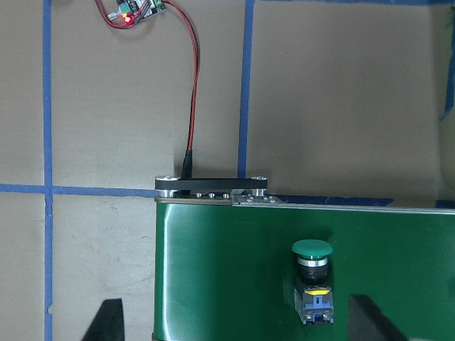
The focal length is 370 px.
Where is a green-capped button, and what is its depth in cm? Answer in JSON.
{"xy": [309, 248], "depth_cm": 36.8}
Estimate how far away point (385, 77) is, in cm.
43.8
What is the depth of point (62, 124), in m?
0.449
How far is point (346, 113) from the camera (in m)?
0.442
